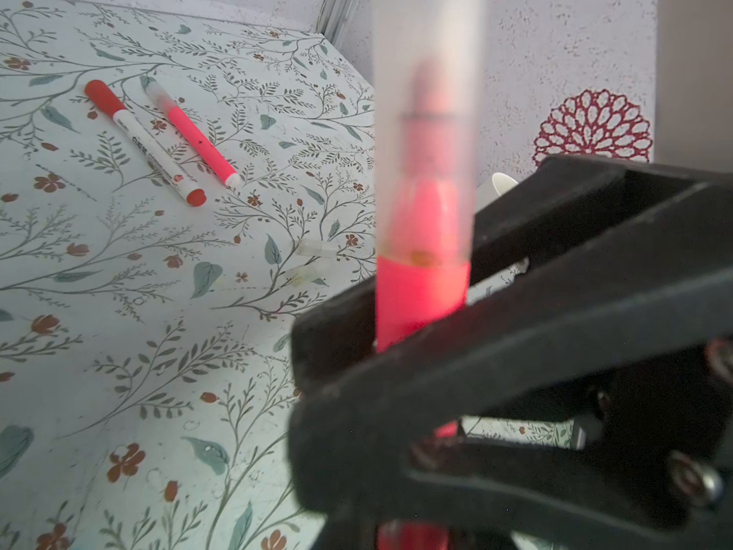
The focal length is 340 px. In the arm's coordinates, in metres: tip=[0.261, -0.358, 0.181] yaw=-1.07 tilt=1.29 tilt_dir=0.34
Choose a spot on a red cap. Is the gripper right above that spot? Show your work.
Red cap: pixel (100, 94)
Going straight down, the gripper lands at: (260, 530)
Offset right in the image ≈ -0.230 m
Offset up in the image ≈ 0.278 m
Image right, in the arm's axes = (cos(yaw), sin(yaw)) = (cos(-1.07), sin(-1.07)) = (0.480, -0.877)
Image up, in the arm's axes = (-sin(yaw), cos(yaw)) = (0.877, 0.480)
Move = offset right * image right + offset up * image up = -0.230 * (0.480, -0.877) + 0.278 * (0.877, 0.480) = (0.133, 0.335) m
New position = tip + move = (0.261, -0.358) + (0.133, 0.335) = (0.394, -0.023) m
Distance to move = sqrt(0.133^2 + 0.335^2) = 0.360 m
Lined up (within 0.02 m)? 0.360 >= 0.02, so no
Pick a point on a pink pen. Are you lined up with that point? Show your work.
Pink pen: pixel (153, 90)
Going straight down, the gripper lands at: (260, 530)
Offset right in the image ≈ -0.206 m
Offset up in the image ≈ 0.319 m
Image right, in the arm's axes = (cos(yaw), sin(yaw)) = (cos(-1.07), sin(-1.07)) = (0.480, -0.877)
Image up, in the arm's axes = (-sin(yaw), cos(yaw)) = (0.877, 0.480)
Move = offset right * image right + offset up * image up = -0.206 * (0.480, -0.877) + 0.319 * (0.877, 0.480) = (0.181, 0.334) m
New position = tip + move = (0.261, -0.358) + (0.181, 0.334) = (0.442, -0.024) m
Distance to move = sqrt(0.181^2 + 0.334^2) = 0.380 m
Lined up (within 0.02 m)? 0.380 >= 0.02, so no
